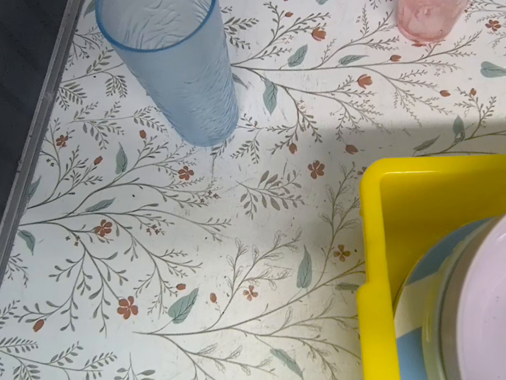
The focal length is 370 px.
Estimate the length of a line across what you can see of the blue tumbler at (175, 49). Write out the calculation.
Actual span ≈ 7.2 cm
Edge pixels: (123, 59), (226, 40)
Span in pixels = √((226 - 123)² + (59 - 40)²) = 105 px
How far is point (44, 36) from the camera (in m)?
0.462
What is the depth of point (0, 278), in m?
0.347
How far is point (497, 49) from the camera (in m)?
0.386
